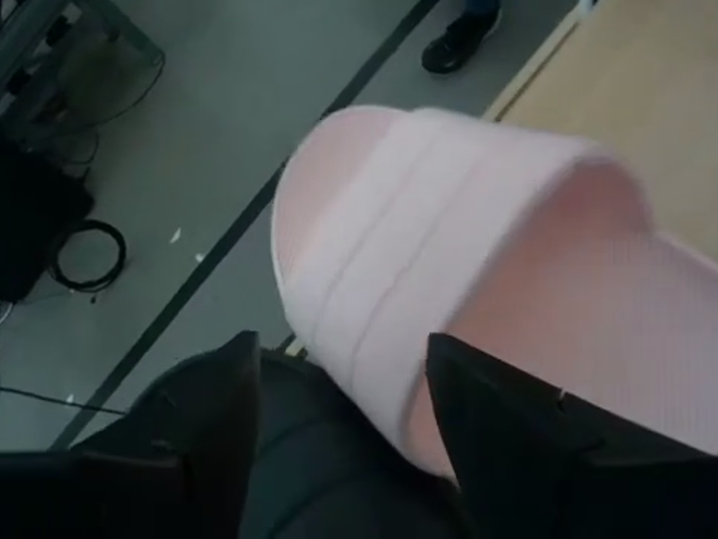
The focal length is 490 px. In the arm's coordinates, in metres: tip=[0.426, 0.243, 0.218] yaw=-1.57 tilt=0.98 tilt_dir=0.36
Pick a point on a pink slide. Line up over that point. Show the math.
Pink slide: pixel (462, 225)
Spot straight below the gripper: (376, 383)
Offset right in the picture ≈ 0.029 m
Offset up in the picture ≈ 0.033 m
Picture right, in the arm's axes = (cos(yaw), sin(yaw)) = (cos(-1.57), sin(-1.57)) = (0.001, -1.000)
Picture up, in the arm's axes = (-sin(yaw), cos(yaw)) = (1.000, 0.001)
Move = offset right * picture right + offset up * picture up = 0.029 * (0.001, -1.000) + 0.033 * (1.000, 0.001) = (0.033, -0.029) m
New position = tip + move = (0.426, 0.243) + (0.033, -0.029) = (0.459, 0.214) m
Length of the move = sqrt(0.033^2 + (-0.029)^2) = 0.044 m
Lined up already (within 0.02 m)? 0.044 >= 0.02, so no
